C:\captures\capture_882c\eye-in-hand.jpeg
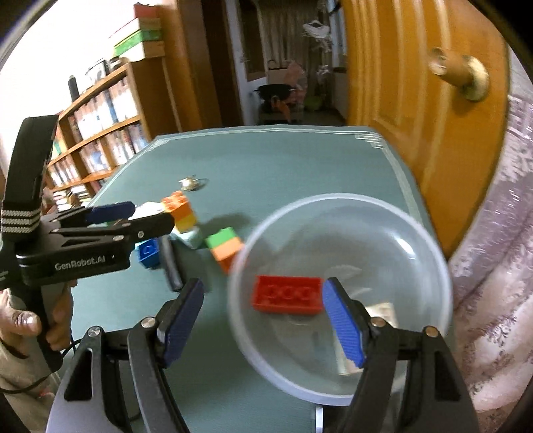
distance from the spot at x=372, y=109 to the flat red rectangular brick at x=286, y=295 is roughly 638 millimeters
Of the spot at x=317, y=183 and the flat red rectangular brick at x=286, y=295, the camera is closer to the flat red rectangular brick at x=286, y=295.
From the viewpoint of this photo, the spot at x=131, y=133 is 821 millimeters away.
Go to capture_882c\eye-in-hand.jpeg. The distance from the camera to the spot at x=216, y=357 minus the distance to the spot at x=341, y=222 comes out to -79 millimeters.
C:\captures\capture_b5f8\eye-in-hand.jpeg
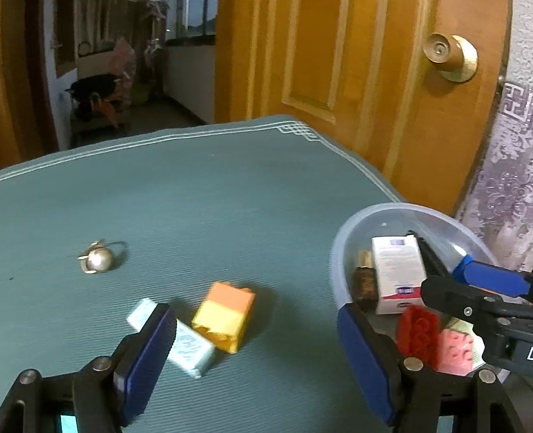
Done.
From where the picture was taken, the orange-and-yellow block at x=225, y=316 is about 182 millimeters away.
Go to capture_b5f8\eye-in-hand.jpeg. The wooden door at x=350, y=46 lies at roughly 438 millimeters from the camera.
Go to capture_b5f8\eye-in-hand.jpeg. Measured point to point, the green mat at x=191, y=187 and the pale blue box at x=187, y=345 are 229 millimeters apart.
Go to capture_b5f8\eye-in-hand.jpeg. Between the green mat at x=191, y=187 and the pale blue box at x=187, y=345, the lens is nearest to the pale blue box.
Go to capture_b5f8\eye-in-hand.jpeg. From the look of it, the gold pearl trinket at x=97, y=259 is 216 millimeters from the camera.
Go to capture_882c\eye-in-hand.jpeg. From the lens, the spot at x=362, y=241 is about 228 millimeters away.
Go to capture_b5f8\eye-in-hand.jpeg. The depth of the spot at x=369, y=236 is 277 millimeters.
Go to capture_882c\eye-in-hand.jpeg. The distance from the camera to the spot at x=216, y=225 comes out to 290 millimeters.
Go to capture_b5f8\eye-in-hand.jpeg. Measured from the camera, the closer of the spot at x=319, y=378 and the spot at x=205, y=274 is the spot at x=319, y=378.
